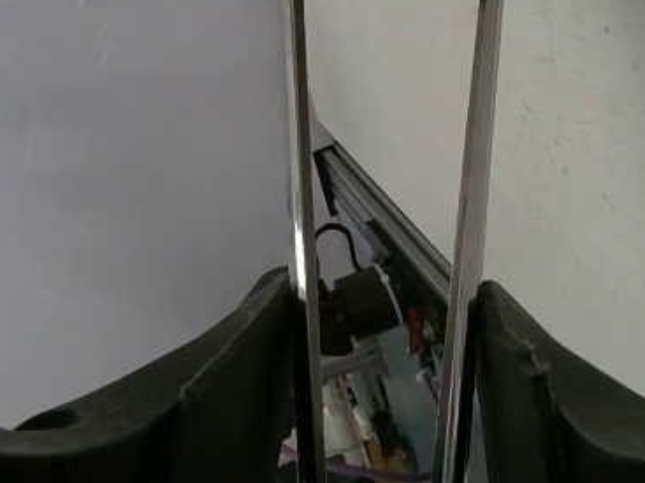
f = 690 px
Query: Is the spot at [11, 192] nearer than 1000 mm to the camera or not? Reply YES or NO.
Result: YES
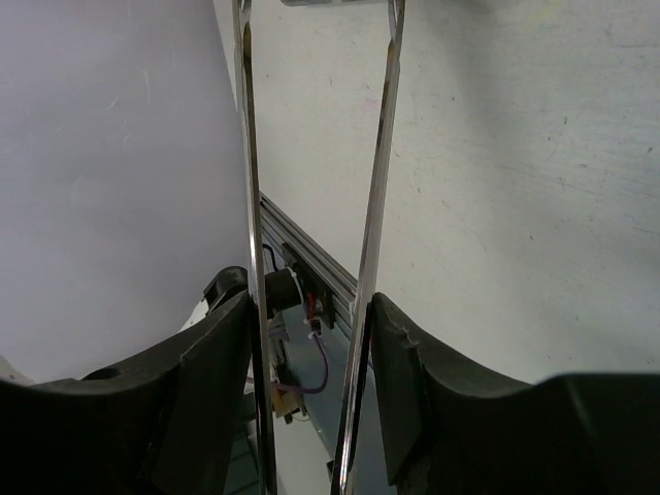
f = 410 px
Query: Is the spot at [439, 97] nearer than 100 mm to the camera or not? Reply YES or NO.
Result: NO
